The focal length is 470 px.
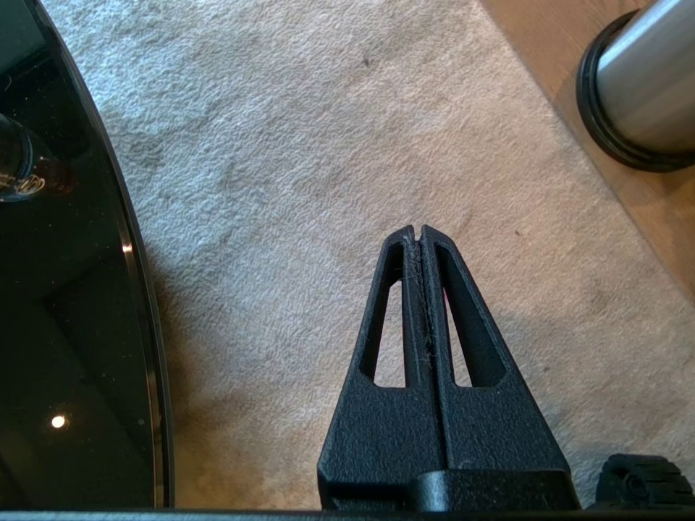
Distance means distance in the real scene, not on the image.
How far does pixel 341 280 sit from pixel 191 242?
0.695 ft

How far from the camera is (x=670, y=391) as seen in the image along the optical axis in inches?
24.30

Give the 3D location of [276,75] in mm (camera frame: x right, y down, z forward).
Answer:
(-97, -257, 672)

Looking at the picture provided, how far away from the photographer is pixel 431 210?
2.132 ft

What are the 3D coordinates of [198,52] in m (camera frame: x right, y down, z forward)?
(-0.207, -0.291, 0.680)

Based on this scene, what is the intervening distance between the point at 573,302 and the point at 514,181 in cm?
18.6

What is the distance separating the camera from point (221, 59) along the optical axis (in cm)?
67.8

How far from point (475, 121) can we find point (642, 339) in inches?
15.01

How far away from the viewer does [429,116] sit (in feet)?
2.16

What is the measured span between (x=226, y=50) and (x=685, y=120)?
0.59 metres

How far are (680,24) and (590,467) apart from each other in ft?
1.78

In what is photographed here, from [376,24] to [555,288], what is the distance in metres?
0.45

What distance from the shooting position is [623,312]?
62.8 centimetres

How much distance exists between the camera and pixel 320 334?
64.8cm

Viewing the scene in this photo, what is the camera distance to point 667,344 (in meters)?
0.62

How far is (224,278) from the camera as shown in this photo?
2.160ft

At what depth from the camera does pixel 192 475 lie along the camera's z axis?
2.118ft

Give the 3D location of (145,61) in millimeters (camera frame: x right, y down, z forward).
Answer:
(-282, -279, 684)
